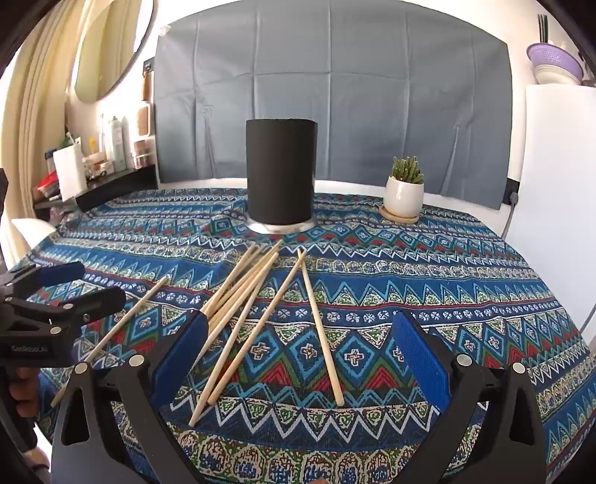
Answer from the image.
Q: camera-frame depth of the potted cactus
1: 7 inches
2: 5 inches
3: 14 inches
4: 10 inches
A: 3
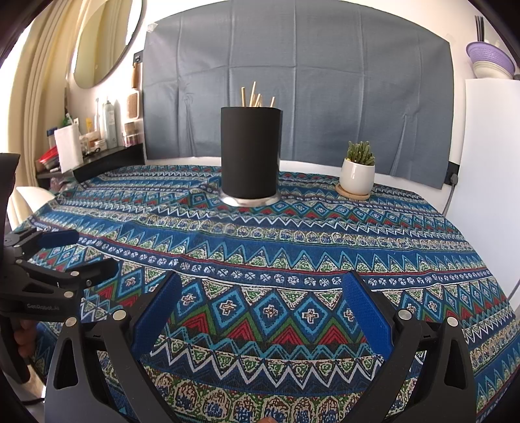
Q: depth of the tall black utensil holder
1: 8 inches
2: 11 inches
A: 2
